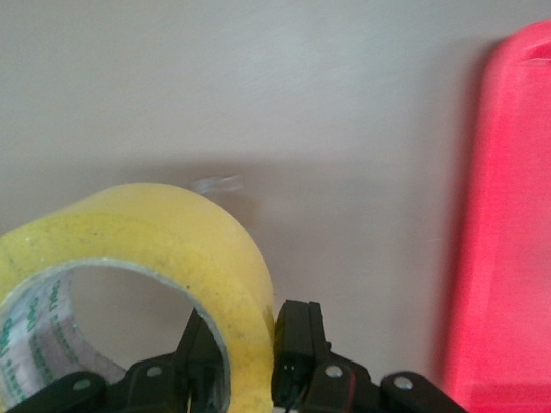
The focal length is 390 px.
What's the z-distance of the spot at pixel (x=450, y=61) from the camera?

271 millimetres.

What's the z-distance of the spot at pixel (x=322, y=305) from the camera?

311 millimetres.

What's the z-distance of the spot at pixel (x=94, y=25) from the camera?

257 millimetres.

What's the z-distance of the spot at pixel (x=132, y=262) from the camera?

117 millimetres.

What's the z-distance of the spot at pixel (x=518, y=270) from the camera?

309 millimetres.

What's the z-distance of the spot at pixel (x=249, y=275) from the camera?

132 millimetres.

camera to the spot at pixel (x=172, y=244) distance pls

116 millimetres.

